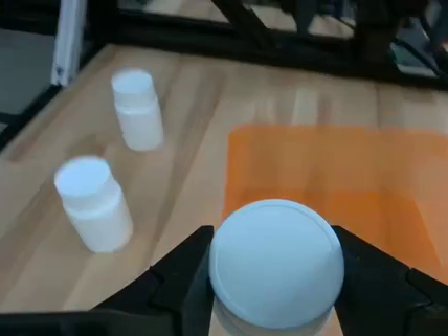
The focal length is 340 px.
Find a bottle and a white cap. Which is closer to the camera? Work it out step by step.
Bottle: at (87, 186), depth ≈ 22.2 cm
White cap: at (275, 251), depth ≈ 9.0 cm
Compare the depths: 9.0 < 22.2
Closer: white cap
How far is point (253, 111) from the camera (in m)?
0.39
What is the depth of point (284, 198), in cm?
31.1
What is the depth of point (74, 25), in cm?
40.8
